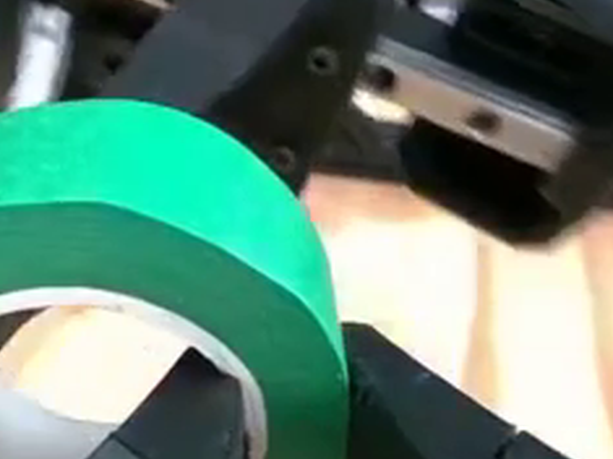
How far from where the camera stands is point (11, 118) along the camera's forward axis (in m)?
0.102

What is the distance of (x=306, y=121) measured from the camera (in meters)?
0.149

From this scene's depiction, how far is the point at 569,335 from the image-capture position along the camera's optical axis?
48.1cm

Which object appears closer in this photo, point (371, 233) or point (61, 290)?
point (61, 290)

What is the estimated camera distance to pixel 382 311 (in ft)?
1.602

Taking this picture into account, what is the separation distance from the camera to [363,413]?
0.094m

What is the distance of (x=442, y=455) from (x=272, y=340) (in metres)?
0.024

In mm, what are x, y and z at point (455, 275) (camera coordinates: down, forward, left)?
(27, 528, -88)

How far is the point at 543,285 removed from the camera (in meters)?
0.523

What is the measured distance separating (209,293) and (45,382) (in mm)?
350

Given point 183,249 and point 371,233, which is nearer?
point 183,249

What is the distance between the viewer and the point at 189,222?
89mm

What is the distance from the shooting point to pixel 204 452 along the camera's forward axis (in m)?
0.072

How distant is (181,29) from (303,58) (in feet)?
0.068

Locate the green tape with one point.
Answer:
[87, 296]

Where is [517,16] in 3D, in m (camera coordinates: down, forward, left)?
(-0.038, 0.157, -0.038)

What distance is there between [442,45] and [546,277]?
1.284ft
